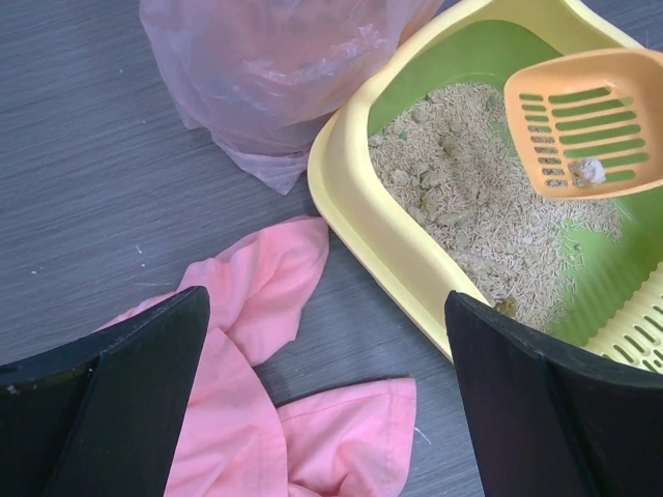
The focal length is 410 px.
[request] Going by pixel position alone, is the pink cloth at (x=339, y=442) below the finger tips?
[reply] yes
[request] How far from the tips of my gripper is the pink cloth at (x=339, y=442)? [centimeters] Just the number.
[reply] 26.4
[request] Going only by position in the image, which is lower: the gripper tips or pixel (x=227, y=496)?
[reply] pixel (x=227, y=496)
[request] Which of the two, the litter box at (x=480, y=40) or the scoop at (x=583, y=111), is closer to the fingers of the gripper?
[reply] scoop
